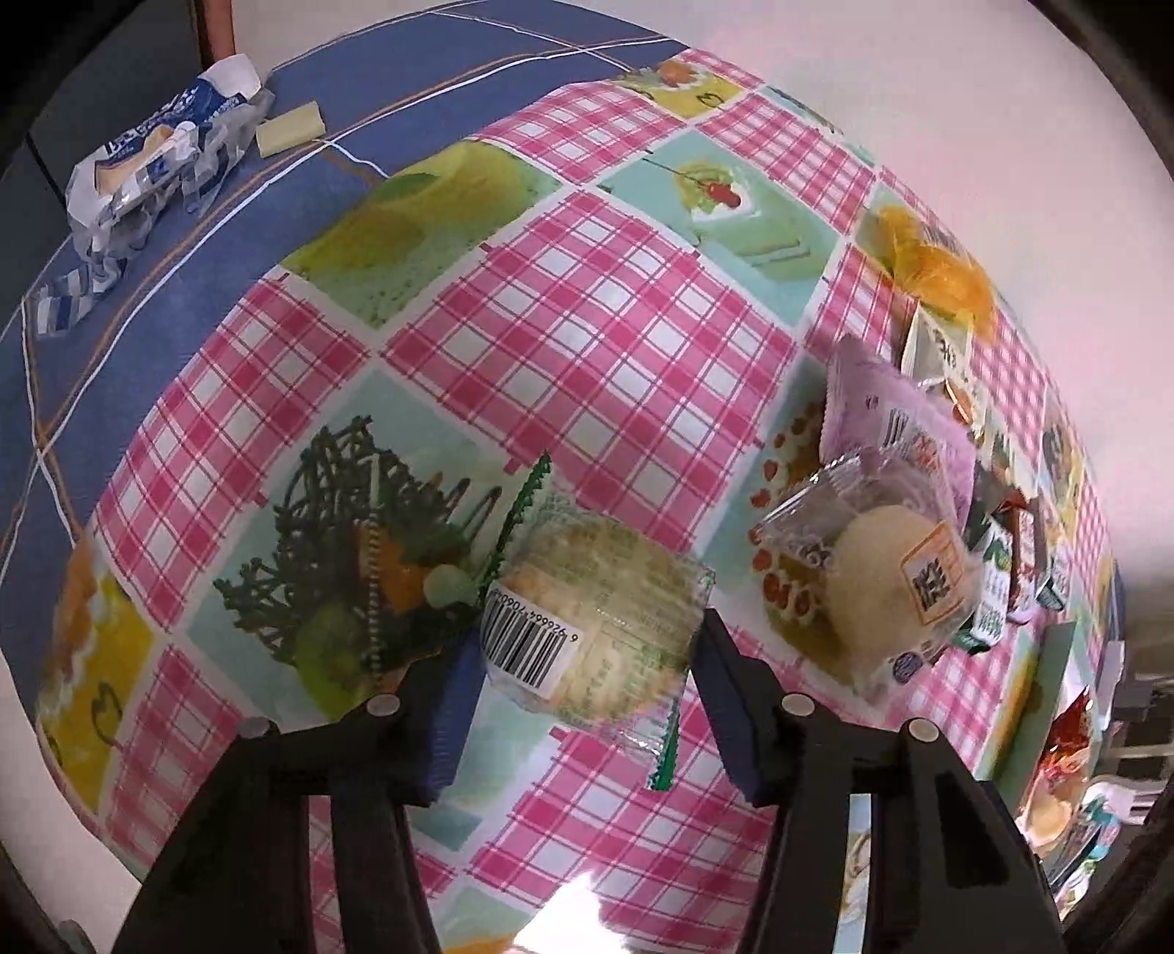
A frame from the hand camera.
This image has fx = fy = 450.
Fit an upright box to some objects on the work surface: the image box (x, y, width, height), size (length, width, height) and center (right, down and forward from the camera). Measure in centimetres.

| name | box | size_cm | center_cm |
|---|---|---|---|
| round bread in plastic | [825, 505, 111, 166] | [5.7, 3.0, 4.4] | [9.9, 4.0, 13.4] |

